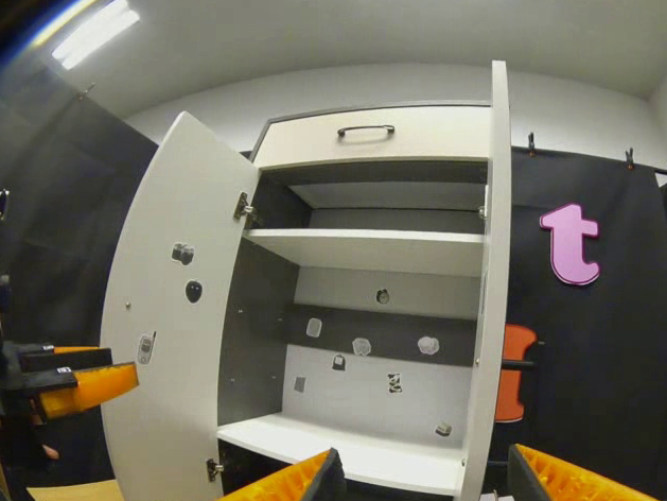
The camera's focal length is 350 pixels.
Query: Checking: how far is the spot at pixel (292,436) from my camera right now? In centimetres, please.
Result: About 59.6 cm
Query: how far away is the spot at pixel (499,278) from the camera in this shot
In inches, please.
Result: About 8.4 in
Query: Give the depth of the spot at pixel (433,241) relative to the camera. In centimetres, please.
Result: About 53.3 cm
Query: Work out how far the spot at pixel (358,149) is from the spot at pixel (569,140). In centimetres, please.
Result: About 146.8 cm
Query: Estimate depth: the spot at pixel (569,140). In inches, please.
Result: About 54.9 in
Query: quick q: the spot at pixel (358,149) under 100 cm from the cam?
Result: Yes
